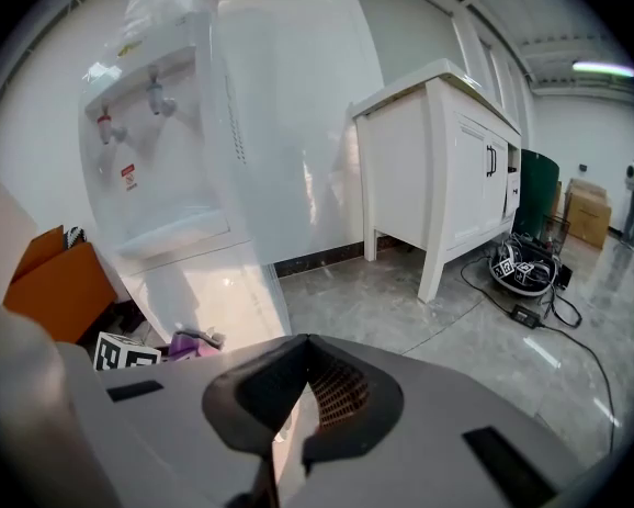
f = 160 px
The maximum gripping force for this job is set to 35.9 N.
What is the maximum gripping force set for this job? The maximum gripping force is set to 35.9 N.
Give an estimate of the distance between the white cabinet at (442,169) and the surface at (444,192). [centimeters] Around 6.5 cm
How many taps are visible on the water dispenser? Two taps
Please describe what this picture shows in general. The picture shows a wide-angle view past a gripper of a room with a shiny grey tiled floor, containing a white water dispenser, a white cabinet, cardboard boxes and a bundle of black cables.
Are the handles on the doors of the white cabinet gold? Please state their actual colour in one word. Black
